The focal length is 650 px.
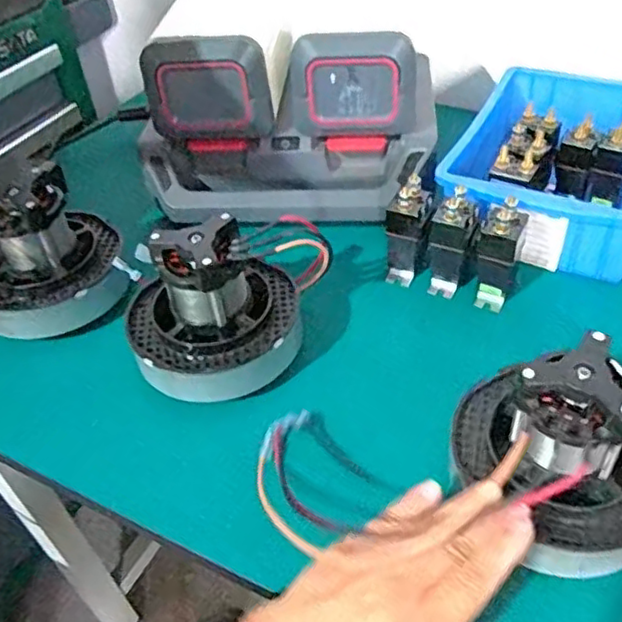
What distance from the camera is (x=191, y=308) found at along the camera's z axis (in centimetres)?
47.6

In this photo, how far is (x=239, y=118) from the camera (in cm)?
59.4

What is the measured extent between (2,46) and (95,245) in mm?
350

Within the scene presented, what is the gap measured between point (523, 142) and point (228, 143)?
0.887 ft

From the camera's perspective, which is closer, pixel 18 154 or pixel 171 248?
pixel 171 248

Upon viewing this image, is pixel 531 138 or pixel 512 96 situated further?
pixel 512 96

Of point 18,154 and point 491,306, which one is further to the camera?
point 18,154

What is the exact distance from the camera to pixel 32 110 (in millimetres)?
815

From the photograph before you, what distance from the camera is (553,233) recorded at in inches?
21.12

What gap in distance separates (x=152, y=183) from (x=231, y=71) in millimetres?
135

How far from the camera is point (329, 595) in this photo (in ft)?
1.053

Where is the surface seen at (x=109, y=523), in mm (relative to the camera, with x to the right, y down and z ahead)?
(-334, 352, 1116)

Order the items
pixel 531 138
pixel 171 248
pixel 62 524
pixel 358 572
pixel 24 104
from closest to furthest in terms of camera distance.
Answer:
1. pixel 358 572
2. pixel 171 248
3. pixel 531 138
4. pixel 24 104
5. pixel 62 524

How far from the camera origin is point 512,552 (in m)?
0.317

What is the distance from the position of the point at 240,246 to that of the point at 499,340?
216mm

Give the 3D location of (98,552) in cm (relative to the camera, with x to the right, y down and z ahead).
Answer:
(-34.9, 39.7, 110.9)

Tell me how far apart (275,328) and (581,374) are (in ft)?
0.722

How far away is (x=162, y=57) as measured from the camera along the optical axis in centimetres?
56.1

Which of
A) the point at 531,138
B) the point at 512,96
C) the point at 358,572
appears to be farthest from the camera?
the point at 512,96

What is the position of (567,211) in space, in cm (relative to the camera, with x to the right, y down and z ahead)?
(20.9, -8.1, 51.5)

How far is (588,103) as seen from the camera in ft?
2.155

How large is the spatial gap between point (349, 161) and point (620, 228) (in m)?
0.251

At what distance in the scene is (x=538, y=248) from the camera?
54.9 cm
